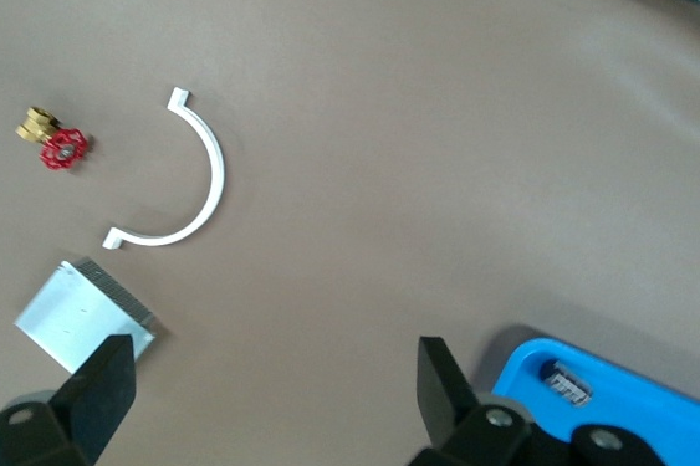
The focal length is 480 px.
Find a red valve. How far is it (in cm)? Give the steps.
Location: (66, 147)
Edges: (46, 164), (81, 134)
Apparent span = √((81 − 46)² + (164 − 134)²) = 46 px
Physical span ≈ 4.8 cm
Distance from the camera = focal length × physical span / apparent span = 480 × 4.8 / 46 = 50.1 cm
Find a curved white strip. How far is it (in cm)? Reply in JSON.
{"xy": [118, 236], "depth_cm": 54.0}
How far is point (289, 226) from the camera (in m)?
0.546
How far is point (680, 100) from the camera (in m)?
0.508
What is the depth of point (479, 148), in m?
0.526
